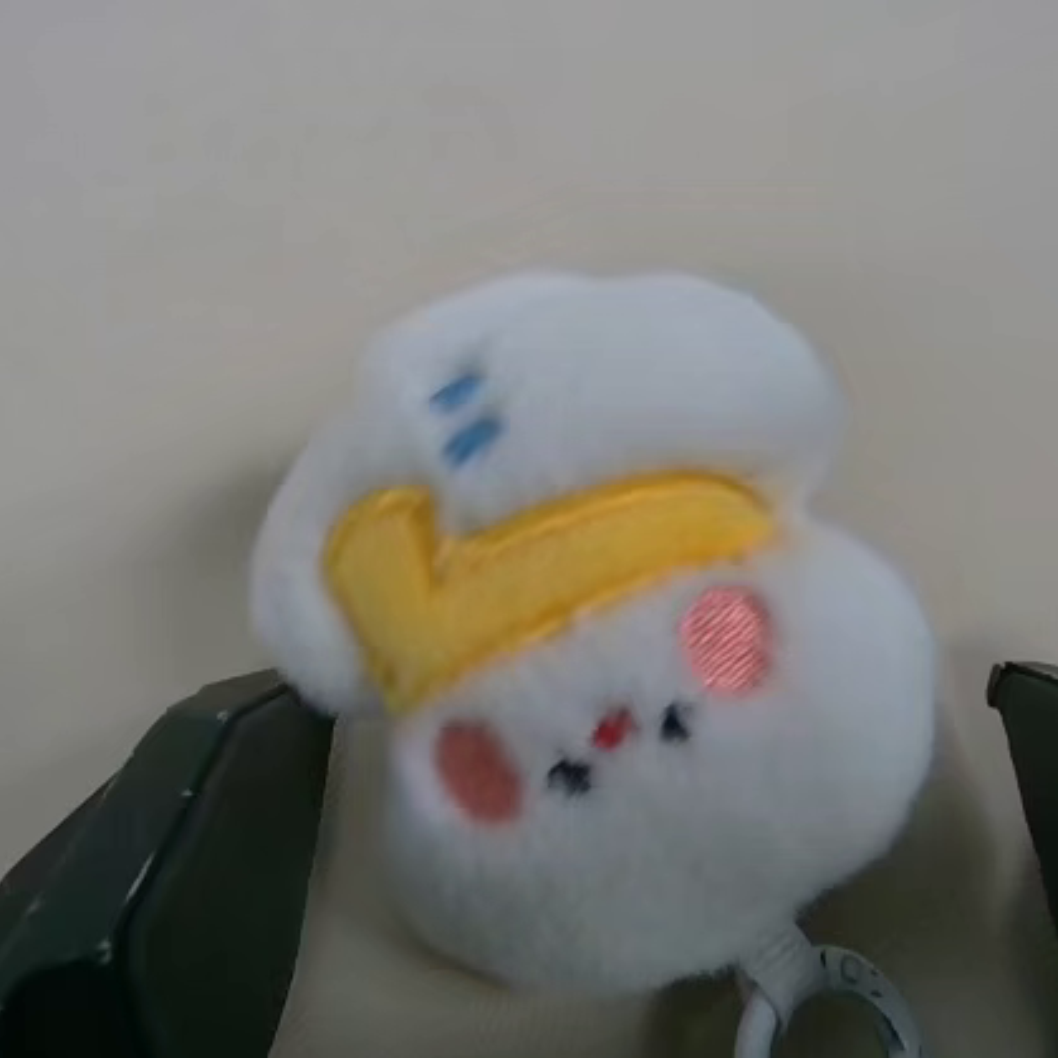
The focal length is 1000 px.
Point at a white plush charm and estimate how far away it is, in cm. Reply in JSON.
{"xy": [592, 632], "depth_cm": 8.5}
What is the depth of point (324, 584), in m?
0.091
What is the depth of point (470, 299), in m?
0.101
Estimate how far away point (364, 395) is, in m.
0.096
